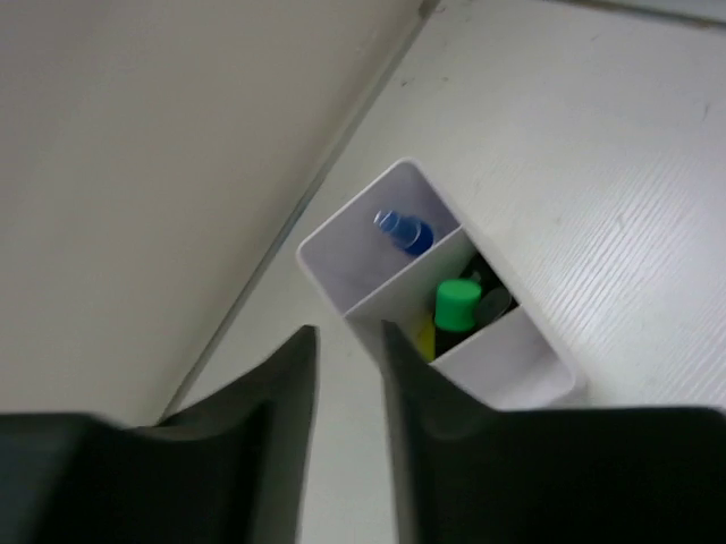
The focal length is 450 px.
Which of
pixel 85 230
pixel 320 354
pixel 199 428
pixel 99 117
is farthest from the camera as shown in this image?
pixel 320 354

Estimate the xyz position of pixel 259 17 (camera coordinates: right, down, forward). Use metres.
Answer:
(-0.087, -0.213, 0.367)

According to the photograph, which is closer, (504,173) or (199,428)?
(199,428)

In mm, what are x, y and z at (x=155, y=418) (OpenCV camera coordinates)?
(-251, 173, 535)

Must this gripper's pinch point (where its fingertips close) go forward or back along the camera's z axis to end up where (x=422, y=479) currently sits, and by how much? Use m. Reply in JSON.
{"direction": "back", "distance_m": 0.081}

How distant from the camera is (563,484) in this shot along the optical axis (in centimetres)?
3.0

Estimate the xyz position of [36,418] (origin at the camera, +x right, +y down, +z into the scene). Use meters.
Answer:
(-0.025, 0.011, 0.034)

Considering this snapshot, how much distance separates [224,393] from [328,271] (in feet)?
0.682

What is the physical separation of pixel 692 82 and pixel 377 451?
0.361m

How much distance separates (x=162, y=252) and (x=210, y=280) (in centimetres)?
6.6

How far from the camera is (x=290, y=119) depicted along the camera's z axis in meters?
0.440

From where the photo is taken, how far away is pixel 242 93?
393mm

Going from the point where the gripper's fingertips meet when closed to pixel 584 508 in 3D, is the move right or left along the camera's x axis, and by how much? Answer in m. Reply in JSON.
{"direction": "right", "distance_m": 0.020}

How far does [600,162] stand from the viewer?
0.329 m

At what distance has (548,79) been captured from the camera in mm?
366

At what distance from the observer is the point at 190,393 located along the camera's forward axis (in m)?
0.516

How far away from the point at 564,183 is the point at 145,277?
1.237ft

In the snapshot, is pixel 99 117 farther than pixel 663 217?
Yes

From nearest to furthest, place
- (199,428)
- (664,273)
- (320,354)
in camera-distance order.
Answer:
(199,428) < (664,273) < (320,354)

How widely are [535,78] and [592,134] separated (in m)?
0.074

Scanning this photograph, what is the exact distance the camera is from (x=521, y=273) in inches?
13.45

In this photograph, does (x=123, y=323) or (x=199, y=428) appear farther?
(x=123, y=323)

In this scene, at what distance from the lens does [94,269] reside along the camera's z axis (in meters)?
0.387

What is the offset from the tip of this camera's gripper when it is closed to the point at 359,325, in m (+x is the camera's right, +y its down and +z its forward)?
(0.001, 0.012, 0.131)

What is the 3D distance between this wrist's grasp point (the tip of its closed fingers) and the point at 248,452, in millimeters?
78

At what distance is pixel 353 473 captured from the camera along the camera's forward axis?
0.379m

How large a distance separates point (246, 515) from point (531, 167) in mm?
346
